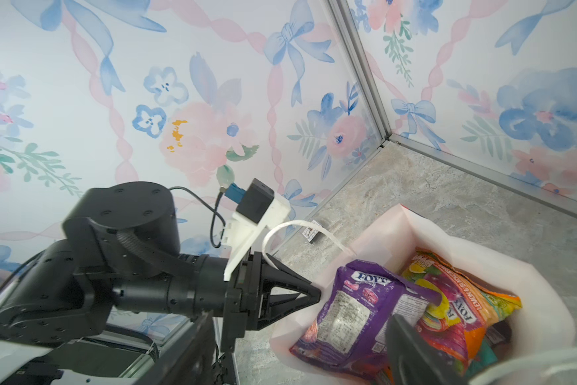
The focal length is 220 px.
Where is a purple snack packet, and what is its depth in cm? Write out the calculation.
Location: (343, 343)
Edge pixels: (337, 371), (396, 275)
Apparent span = √((396 - 337)² + (371 - 275)²) = 113 px
Real span ≈ 13.4 cm
Distance = focal length × real span / apparent span = 220 × 13.4 / 113 = 26.1 cm
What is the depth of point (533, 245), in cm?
37.6
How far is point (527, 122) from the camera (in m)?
0.374
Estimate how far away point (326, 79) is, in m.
0.603
